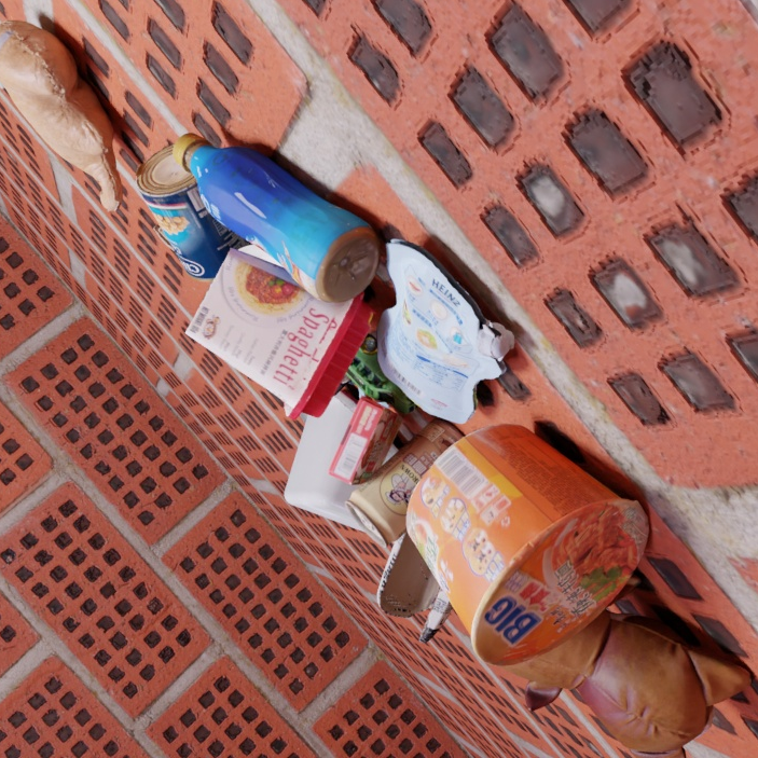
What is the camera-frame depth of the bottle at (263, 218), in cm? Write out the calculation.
Edge pixels: (172, 146), (372, 280)
True size across the line of sight ≈ 18.5 cm
Apparent size = √((372 - 172)² + (280 - 146)²) = 241 px
Focal length ≈ 990 px
Depth = focal length · true size / apparent size = 990 · 18.5 / 241 = 76.0 cm
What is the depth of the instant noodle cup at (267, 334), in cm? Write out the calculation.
Edge pixels: (205, 293), (346, 371)
True size across the line of sight ≈ 13.0 cm
Apparent size = √((346 - 205)² + (371 - 293)²) = 161 px
Depth = focal length · true size / apparent size = 990 · 13.0 / 161 = 79.9 cm
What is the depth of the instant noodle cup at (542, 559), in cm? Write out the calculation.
Edge pixels: (473, 431), (585, 625)
True size across the line of sight ≈ 16.0 cm
Apparent size = √((585 - 473)² + (625 - 431)²) = 224 px
Depth = focal length · true size / apparent size = 990 · 16.0 / 224 = 70.7 cm
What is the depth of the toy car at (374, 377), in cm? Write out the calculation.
Edge pixels: (365, 336), (410, 412)
True size across the line of sight ≈ 8.0 cm
Apparent size = √((410 - 365)² + (412 - 336)²) = 88 px
Depth = focal length · true size / apparent size = 990 · 8.0 / 88 = 90.0 cm
